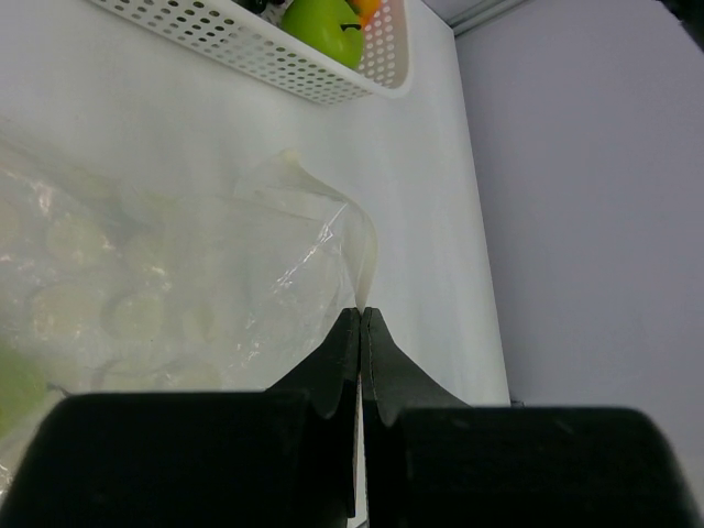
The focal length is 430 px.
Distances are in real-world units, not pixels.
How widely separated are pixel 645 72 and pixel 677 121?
92 mm

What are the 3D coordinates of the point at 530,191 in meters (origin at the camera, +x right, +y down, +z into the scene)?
(0.305, -0.128, 0.754)

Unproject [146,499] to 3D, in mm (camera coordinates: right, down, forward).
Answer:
(-15, 17, 30)

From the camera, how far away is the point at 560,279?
72.6 centimetres

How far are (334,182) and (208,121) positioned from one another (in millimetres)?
151

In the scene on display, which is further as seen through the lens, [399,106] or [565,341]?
[565,341]

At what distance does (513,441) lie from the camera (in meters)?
0.032

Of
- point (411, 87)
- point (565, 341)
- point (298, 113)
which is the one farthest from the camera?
point (565, 341)

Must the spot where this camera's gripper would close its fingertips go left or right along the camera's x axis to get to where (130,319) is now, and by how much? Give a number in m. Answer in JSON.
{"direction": "left", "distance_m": 0.149}

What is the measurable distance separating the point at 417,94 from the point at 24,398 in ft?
1.945

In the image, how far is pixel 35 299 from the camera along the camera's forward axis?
239 mm

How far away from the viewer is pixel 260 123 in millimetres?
389

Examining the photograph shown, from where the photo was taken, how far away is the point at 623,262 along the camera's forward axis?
0.667 meters

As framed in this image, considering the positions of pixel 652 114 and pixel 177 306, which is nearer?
pixel 177 306

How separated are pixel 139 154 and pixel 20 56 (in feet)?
0.263

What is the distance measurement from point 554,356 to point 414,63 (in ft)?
1.757

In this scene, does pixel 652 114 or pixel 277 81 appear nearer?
pixel 277 81

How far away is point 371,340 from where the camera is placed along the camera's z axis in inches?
4.35

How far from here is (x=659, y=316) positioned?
2.091 feet

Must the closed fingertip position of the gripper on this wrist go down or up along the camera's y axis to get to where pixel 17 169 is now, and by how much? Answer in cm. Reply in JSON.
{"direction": "up", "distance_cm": 7.3}

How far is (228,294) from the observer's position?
0.335m

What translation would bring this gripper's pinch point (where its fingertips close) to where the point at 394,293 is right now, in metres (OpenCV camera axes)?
(0.043, 0.015, 0.367)

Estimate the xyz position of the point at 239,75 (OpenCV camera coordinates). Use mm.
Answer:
(-104, -167, 376)

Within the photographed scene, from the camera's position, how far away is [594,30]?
0.689 metres

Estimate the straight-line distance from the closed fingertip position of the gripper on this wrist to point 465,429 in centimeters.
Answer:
11.7

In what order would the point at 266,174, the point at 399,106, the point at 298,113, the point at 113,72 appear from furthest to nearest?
the point at 399,106
the point at 298,113
the point at 266,174
the point at 113,72

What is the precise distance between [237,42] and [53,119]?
5.36 inches
